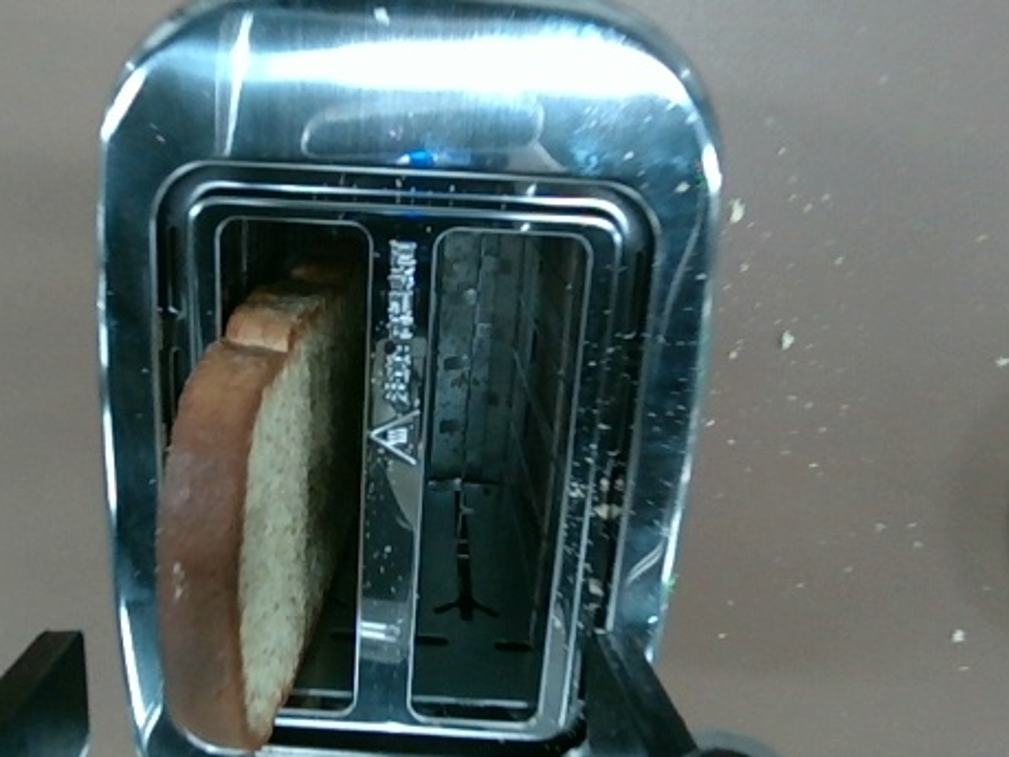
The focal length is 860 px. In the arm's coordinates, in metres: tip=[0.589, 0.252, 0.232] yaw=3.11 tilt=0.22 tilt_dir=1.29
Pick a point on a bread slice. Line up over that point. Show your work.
Bread slice: at (258, 498)
Where the gripper would land: (366, 499)
Gap right in the image ~ -0.021 m
Gap up in the image ~ 0.017 m
Image right, in the arm's axes = (cos(yaw), sin(yaw)) = (cos(3.11), sin(3.11)) = (-1.000, 0.032)
Image up, in the arm's axes = (-sin(yaw), cos(yaw)) = (-0.032, -1.000)
Move = gap right * image right + gap up * image up = -0.021 * (-1.000, 0.032) + 0.017 * (-0.032, -1.000) = (0.020, -0.018) m
Goal = tip + move = (0.589, 0.252) + (0.020, -0.018) = (0.609, 0.234) m
Length of the move = sqrt(0.020**2 + (-0.018)**2) = 0.027 m
Lined up to begin with (within 0.02 m)? 0.027 >= 0.02, so no
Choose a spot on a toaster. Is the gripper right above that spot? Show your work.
Toaster: at (502, 141)
Where the gripper would land: (366, 499)
Gap right in the image ~ 0.033 m
Gap up in the image ~ 0.091 m
Image right, in the arm's axes = (cos(yaw), sin(yaw)) = (cos(3.11), sin(3.11)) = (-1.000, 0.032)
Image up, in the arm's axes = (-sin(yaw), cos(yaw)) = (-0.032, -1.000)
Move = gap right * image right + gap up * image up = 0.033 * (-1.000, 0.032) + 0.091 * (-0.032, -1.000) = (-0.036, -0.090) m
Goal = tip + move = (0.589, 0.252) + (-0.036, -0.090) = (0.553, 0.162) m
Length of the move = sqrt((-0.036)**2 + (-0.090)**2) = 0.097 m
Lined up (within 0.02 m)? 0.097 >= 0.02, so no
